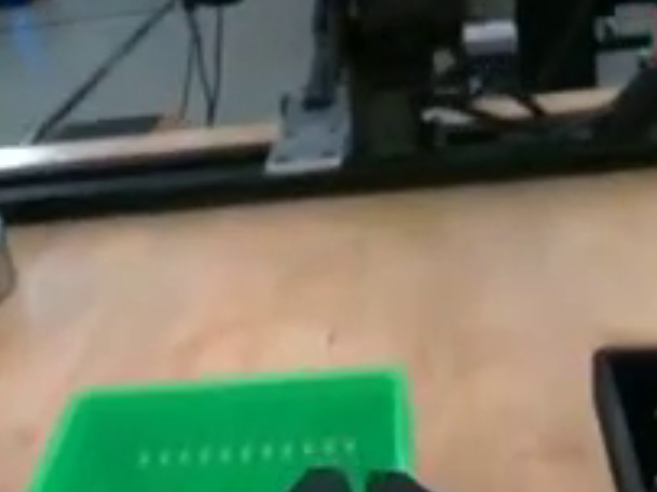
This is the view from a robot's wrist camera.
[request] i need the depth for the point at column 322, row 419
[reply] ~352 millimeters.
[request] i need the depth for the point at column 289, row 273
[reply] ~600 millimeters.
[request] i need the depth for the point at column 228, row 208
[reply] ~709 millimeters.
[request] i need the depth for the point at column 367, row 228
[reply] ~647 millimeters.
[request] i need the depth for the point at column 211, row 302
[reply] ~576 millimeters.
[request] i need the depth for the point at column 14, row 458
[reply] ~453 millimeters.
